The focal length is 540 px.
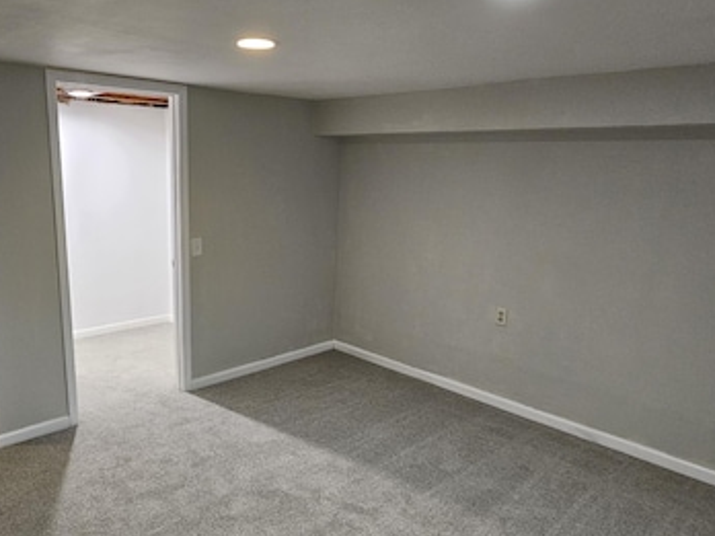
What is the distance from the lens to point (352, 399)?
386 cm

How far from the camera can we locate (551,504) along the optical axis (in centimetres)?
285

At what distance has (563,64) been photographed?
273 centimetres

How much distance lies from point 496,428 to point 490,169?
1673 millimetres

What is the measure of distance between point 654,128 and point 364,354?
2.62 m

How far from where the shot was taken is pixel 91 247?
484 centimetres

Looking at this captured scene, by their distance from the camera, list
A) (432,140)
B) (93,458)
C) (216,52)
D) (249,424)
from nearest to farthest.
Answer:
(216,52) < (93,458) < (249,424) < (432,140)

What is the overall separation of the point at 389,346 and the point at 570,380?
137 centimetres

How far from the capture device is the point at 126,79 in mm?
3027

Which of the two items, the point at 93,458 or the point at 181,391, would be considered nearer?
the point at 93,458

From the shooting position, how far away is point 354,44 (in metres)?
2.19

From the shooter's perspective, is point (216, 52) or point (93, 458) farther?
point (93, 458)

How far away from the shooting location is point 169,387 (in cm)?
385

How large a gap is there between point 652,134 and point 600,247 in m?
0.65

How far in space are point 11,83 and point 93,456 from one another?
207 centimetres

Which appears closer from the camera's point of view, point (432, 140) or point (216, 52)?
point (216, 52)

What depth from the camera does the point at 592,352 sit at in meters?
3.51

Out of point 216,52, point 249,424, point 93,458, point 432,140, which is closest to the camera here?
point 216,52

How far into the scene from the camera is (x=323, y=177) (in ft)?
14.7

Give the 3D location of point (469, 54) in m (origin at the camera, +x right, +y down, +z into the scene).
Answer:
(0.45, -0.92, 2.46)

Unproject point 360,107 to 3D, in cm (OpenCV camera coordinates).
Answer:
(-2, -116, 401)

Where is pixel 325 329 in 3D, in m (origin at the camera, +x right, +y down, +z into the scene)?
(-0.33, 0.55, 4.82)

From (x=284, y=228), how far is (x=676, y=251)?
2.48 m
